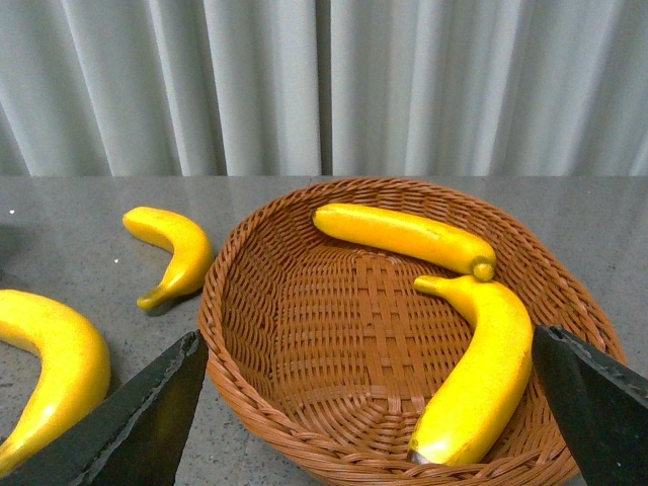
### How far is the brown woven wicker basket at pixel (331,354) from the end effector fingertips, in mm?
Measured from the fingertips, the brown woven wicker basket at pixel (331,354) is 201 mm away.

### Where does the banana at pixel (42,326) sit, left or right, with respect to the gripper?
With the gripper as reference, the banana at pixel (42,326) sits to the left.

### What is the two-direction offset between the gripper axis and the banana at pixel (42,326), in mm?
The alignment correction needed for the banana at pixel (42,326) in the tool frame is 214 mm to the left and 125 mm down.

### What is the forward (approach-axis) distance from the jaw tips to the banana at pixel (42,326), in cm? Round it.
The remaining forward travel before the fingers are even with the banana at pixel (42,326) is 15 cm.

